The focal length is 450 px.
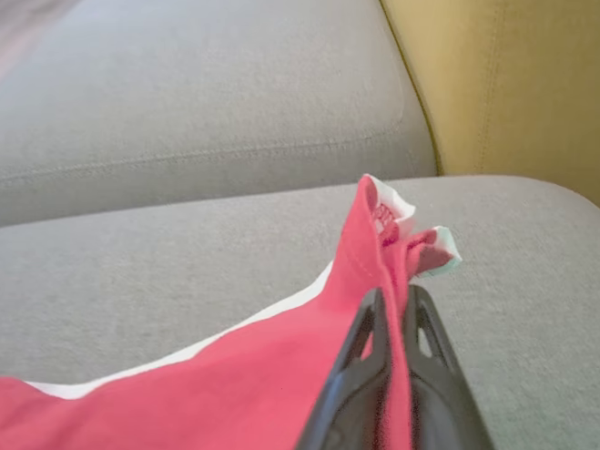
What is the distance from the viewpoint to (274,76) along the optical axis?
54.0cm

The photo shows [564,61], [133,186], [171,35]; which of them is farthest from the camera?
[171,35]

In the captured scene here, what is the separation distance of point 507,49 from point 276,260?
0.272 metres

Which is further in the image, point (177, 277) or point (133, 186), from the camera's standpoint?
point (133, 186)

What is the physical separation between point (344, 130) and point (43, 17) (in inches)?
83.00

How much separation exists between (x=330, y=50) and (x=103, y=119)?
274mm

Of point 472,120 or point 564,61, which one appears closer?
point 564,61

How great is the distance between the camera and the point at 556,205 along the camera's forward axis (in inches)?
12.50

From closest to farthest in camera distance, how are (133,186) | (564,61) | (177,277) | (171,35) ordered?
(177,277) < (564,61) < (133,186) < (171,35)

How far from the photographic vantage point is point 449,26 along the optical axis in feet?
1.435

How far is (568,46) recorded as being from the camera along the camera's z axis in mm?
351

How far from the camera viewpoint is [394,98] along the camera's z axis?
1.694ft

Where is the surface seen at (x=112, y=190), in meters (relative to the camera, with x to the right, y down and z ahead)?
(-0.184, -0.032, 0.499)

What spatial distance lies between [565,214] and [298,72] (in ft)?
1.153

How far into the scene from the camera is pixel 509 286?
0.250 m

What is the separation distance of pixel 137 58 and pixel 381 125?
31.6 centimetres

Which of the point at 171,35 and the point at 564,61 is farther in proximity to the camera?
the point at 171,35

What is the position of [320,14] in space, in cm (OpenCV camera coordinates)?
(3.2, -30.4, 68.3)

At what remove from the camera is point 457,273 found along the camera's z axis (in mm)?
261

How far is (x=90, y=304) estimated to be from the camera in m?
0.284

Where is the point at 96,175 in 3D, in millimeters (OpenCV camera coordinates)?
(-199, -47, 498)

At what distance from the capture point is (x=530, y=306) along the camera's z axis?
23.6 centimetres

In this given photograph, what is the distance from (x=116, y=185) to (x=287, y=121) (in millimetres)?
182
